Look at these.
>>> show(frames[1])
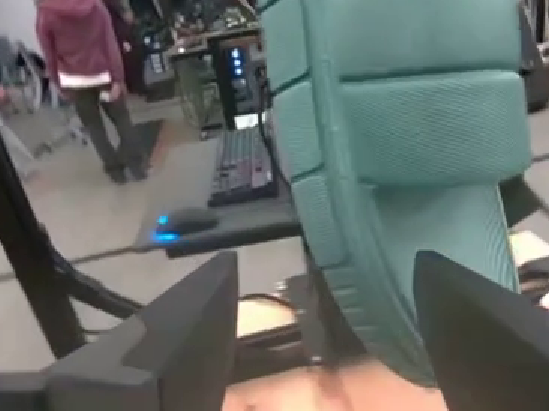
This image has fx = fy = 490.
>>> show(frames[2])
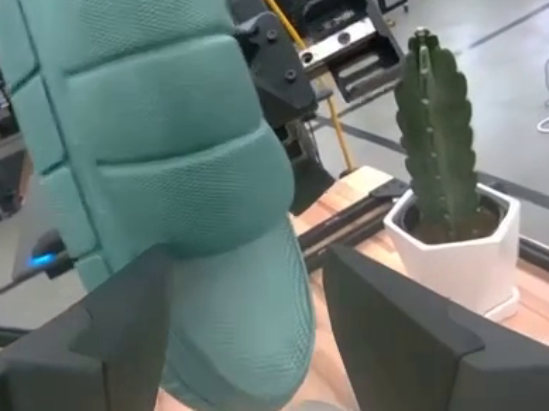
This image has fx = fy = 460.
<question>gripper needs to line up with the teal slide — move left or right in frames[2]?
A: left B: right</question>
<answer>A</answer>
